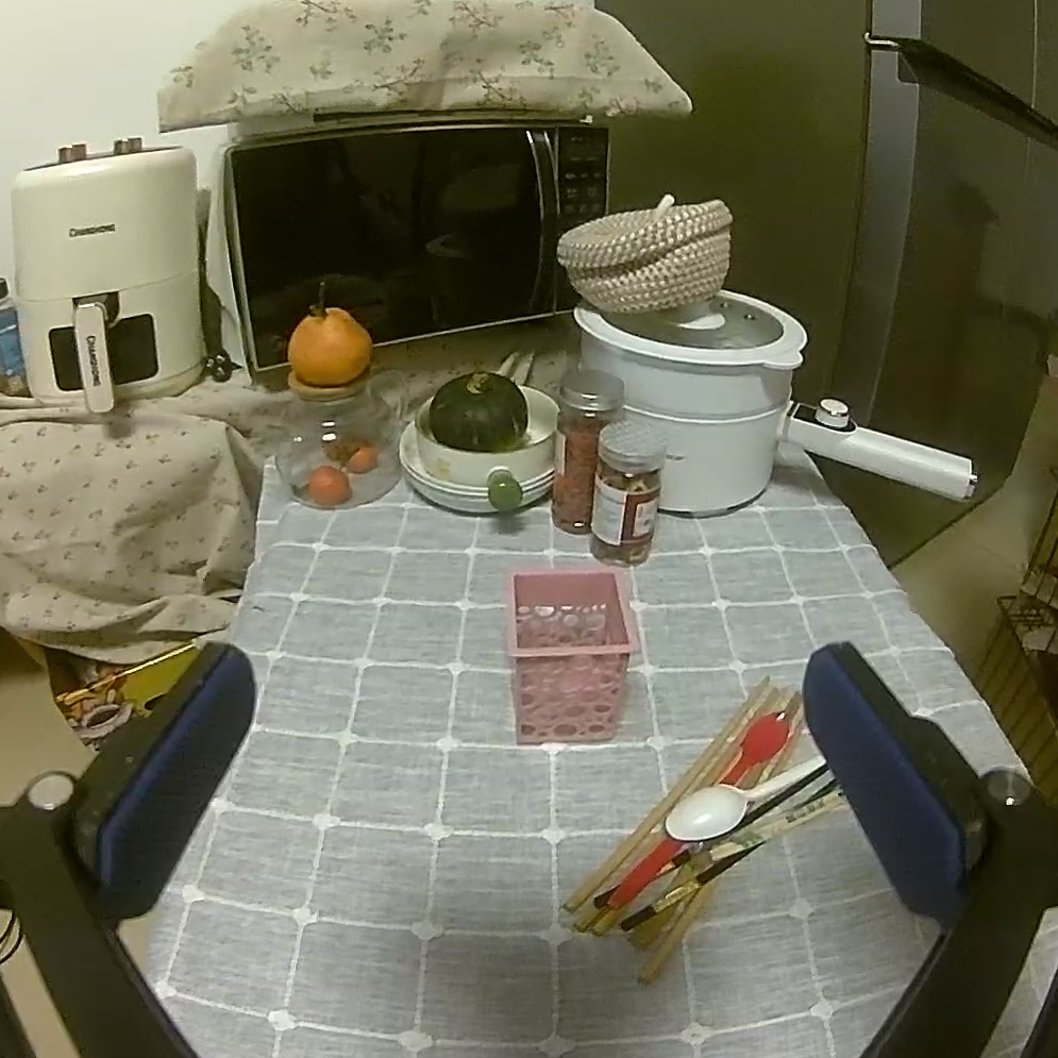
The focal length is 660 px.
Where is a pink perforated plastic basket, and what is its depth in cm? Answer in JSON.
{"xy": [569, 621], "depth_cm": 44.0}
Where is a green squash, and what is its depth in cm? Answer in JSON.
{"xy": [481, 409], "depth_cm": 62.7}
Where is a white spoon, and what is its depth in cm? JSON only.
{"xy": [711, 812], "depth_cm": 34.0}
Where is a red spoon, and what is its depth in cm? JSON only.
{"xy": [770, 731], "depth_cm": 39.9}
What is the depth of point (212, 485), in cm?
67.1
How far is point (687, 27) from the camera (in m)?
0.759
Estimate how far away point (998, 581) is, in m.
0.986
